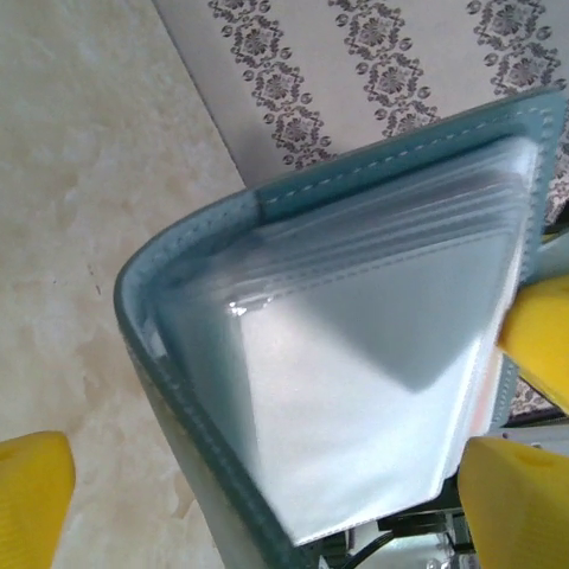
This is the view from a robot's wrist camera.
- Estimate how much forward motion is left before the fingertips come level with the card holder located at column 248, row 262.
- 0.5 centimeters
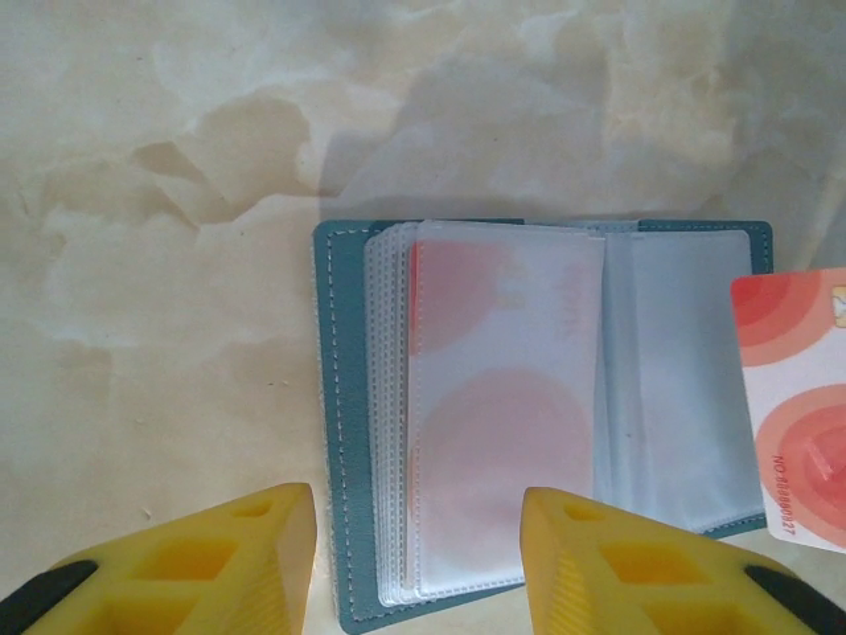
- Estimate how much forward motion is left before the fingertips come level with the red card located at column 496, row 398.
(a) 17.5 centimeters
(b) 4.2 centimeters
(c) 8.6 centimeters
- b
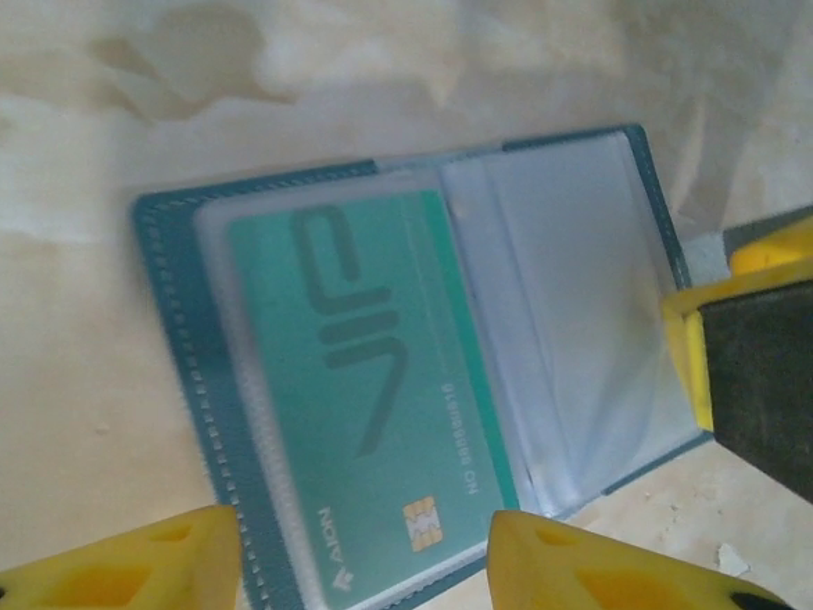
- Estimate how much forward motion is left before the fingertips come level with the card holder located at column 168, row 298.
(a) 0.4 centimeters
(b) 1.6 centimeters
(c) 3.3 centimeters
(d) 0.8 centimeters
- c
